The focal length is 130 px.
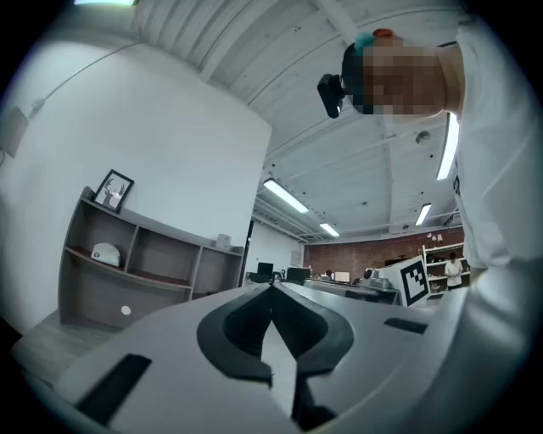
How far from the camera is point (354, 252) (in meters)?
4.187

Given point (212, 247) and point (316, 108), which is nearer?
point (212, 247)

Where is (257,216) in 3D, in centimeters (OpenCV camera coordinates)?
(-44.7, -7.0, 388.3)

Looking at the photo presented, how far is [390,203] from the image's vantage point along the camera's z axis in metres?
2.408

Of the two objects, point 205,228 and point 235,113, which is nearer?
point 205,228

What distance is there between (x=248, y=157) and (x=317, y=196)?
2040 mm

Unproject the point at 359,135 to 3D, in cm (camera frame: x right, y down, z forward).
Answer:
(116.0, -111.8, 132.5)

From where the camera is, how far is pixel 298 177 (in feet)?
7.554

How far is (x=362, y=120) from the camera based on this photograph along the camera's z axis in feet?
3.730

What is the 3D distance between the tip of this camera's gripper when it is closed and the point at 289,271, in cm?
316.0

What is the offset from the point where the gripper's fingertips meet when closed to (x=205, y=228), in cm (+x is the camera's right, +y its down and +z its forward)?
(-42.8, 0.8, 64.6)

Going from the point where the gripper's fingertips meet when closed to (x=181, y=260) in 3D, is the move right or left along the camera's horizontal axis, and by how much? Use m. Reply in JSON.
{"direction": "left", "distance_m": 0.523}

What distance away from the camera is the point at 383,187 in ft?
6.790

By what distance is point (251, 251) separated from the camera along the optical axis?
386.9 centimetres

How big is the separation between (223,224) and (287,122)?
145.4 centimetres

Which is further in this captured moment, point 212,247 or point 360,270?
point 360,270

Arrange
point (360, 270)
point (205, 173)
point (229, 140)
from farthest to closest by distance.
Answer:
1. point (360, 270)
2. point (229, 140)
3. point (205, 173)

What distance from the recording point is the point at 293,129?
1449 mm

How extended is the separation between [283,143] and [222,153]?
1098 mm

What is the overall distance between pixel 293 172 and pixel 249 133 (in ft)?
3.900

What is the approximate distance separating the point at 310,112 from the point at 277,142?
2.023ft

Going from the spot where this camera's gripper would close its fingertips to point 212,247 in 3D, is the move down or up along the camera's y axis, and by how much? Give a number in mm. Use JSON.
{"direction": "down", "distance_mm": 102}

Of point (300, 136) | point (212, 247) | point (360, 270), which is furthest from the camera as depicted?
point (360, 270)

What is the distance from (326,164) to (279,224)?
109.37 inches

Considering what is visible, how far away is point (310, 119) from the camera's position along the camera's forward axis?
1.282 m

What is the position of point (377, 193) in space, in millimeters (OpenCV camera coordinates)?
(2273, -543, 2260)

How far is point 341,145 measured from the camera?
154.1 cm
